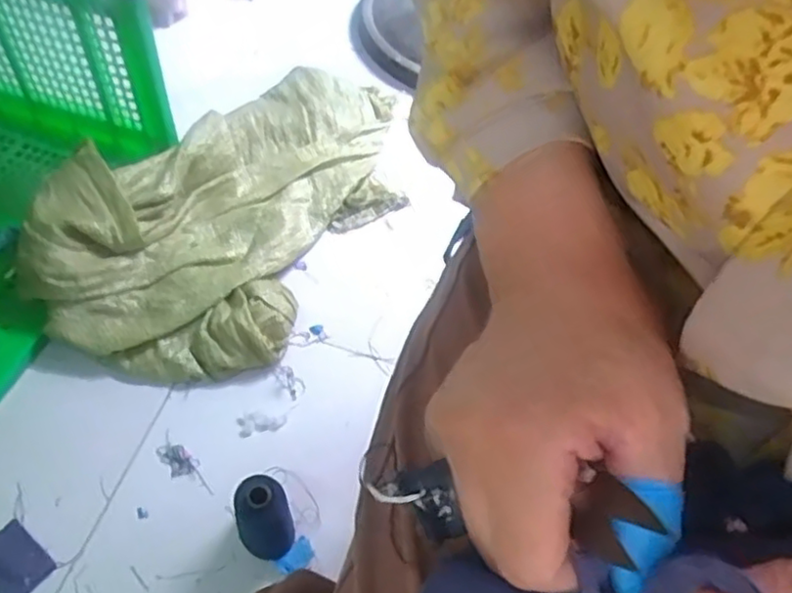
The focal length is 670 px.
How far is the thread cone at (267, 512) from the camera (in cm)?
67.9
